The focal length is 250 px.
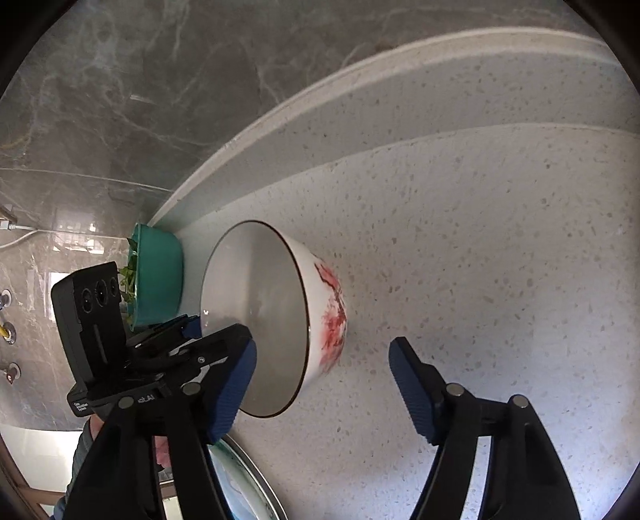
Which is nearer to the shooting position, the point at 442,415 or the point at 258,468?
the point at 442,415

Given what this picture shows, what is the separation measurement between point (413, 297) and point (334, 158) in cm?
11.0

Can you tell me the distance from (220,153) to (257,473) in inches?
12.63

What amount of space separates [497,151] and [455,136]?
27 millimetres

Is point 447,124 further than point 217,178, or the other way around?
point 217,178

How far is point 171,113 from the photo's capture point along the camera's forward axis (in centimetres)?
11.7

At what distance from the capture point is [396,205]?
0.14 meters

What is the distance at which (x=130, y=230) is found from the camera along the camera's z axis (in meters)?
0.44

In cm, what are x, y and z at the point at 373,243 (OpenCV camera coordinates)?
(3.3, -2.0, 14.4)

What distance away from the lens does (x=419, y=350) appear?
4.84 inches

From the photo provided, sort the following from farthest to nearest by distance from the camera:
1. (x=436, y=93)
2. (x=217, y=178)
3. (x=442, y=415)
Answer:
1. (x=217, y=178)
2. (x=436, y=93)
3. (x=442, y=415)

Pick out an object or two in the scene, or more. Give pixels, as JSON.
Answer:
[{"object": "teal-rimmed plate", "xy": [244, 480]}]

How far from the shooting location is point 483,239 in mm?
102

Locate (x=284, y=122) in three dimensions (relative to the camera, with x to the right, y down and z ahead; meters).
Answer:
(-0.021, -0.095, 0.129)

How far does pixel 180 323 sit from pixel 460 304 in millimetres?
242

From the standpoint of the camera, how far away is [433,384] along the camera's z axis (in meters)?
0.07

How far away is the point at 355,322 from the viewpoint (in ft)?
0.49

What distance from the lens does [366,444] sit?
0.453ft
